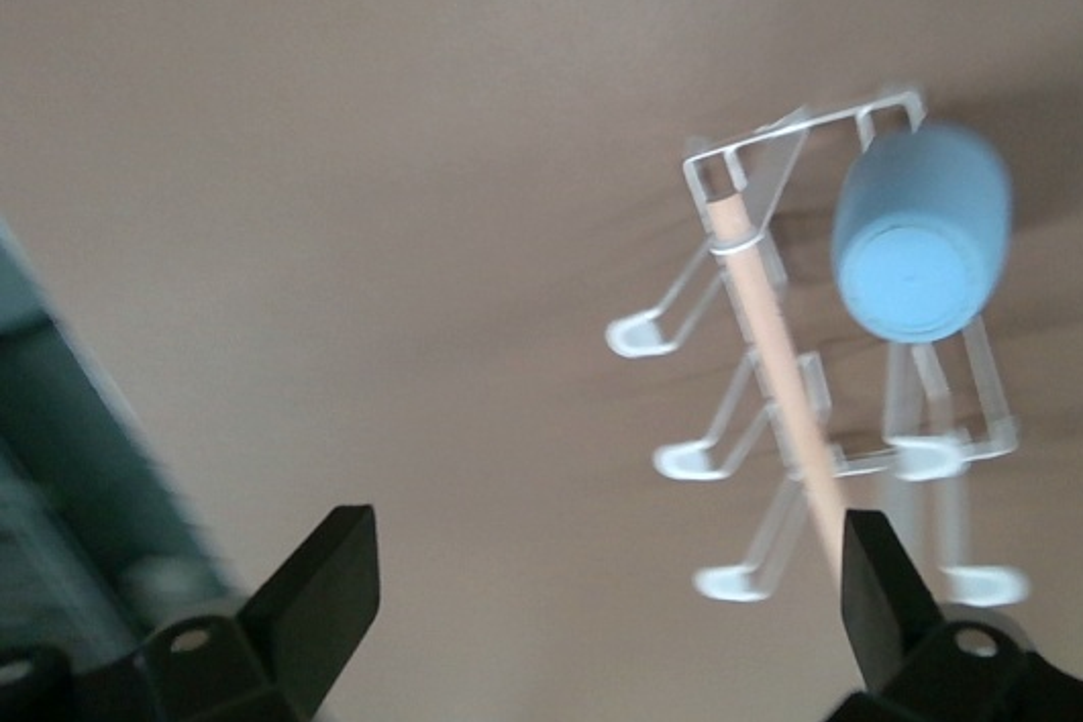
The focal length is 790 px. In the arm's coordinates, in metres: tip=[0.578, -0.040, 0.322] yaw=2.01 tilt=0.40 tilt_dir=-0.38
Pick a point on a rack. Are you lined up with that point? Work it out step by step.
Rack: pixel (780, 362)
Spot straight below the gripper: (746, 290)
Offset right in the image ≈ 0.013 m
Offset up in the image ≈ -0.029 m
Image right, in the arm's axes = (cos(yaw), sin(yaw)) = (cos(2.01), sin(2.01)) = (-0.425, 0.905)
Image up, in the arm's axes = (-sin(yaw), cos(yaw)) = (-0.905, -0.425)
Move = offset right * image right + offset up * image up = 0.013 * (-0.425, 0.905) + (-0.029) * (-0.905, -0.425) = (0.021, 0.024) m
Target = tip + move = (0.578, -0.040) + (0.021, 0.024) = (0.599, -0.016) m
Length of the move = sqrt(0.021^2 + 0.024^2) = 0.032 m
Lined up (within 0.02 m)? 0.032 >= 0.02, so no
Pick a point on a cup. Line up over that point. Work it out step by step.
Cup: pixel (924, 231)
Spot straight below the gripper: (746, 290)
Offset right in the image ≈ 0.061 m
Offset up in the image ≈ 0.023 m
Image right, in the arm's axes = (cos(yaw), sin(yaw)) = (cos(2.01), sin(2.01)) = (-0.425, 0.905)
Image up, in the arm's axes = (-sin(yaw), cos(yaw)) = (-0.905, -0.425)
Move = offset right * image right + offset up * image up = 0.061 * (-0.425, 0.905) + 0.023 * (-0.905, -0.425) = (-0.047, 0.045) m
Target = tip + move = (0.578, -0.040) + (-0.047, 0.045) = (0.531, 0.005) m
Length of the move = sqrt((-0.047)^2 + 0.045^2) = 0.065 m
Lined up to begin with (within 0.02 m)? 0.065 >= 0.02, so no
